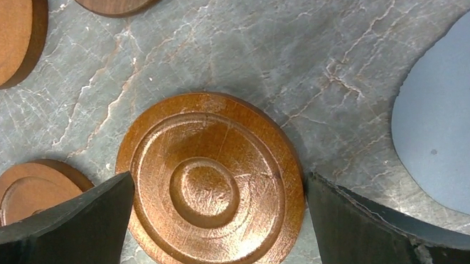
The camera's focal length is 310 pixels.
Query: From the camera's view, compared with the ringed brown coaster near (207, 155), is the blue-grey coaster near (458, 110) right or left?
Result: right
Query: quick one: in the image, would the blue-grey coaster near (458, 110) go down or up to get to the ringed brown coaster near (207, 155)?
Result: down
